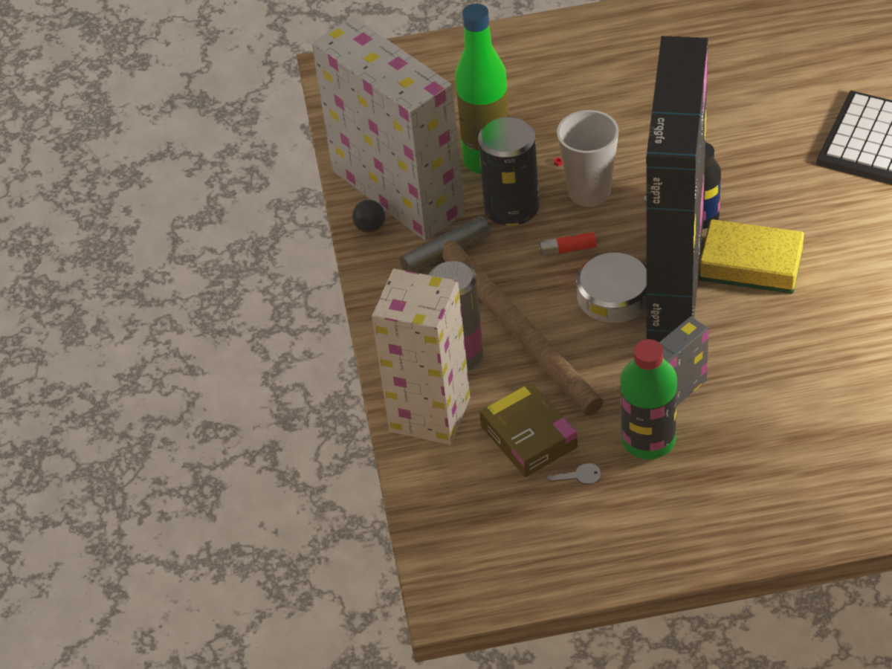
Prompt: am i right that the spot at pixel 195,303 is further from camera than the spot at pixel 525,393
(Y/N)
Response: Y

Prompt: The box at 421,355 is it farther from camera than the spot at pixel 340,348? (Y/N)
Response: N

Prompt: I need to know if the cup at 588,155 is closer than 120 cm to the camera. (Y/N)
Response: N

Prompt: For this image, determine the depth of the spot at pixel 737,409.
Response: 223 cm

